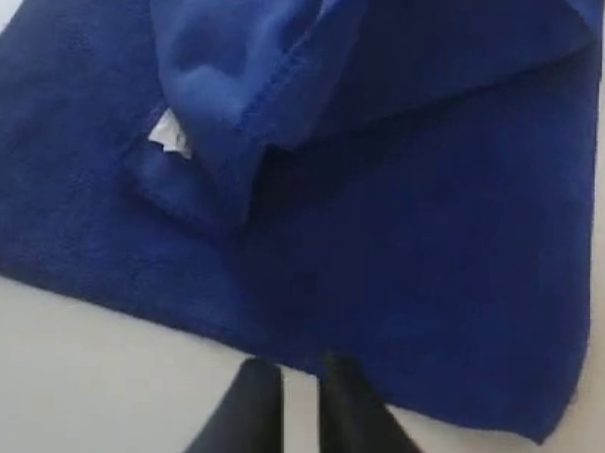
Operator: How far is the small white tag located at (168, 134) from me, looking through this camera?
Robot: 0.320 metres.
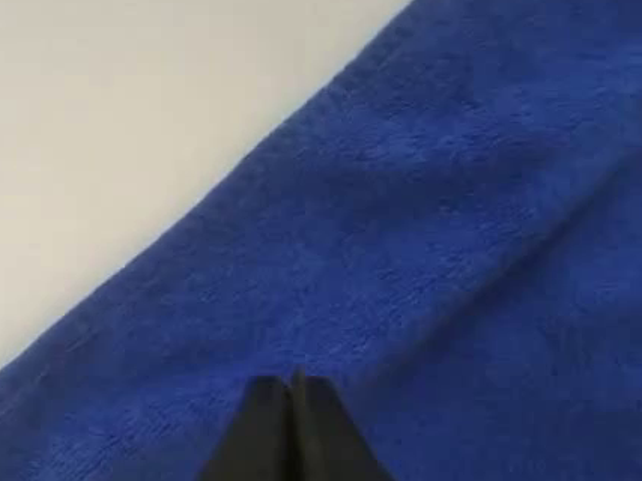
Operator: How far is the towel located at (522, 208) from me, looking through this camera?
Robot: 0.187 metres.
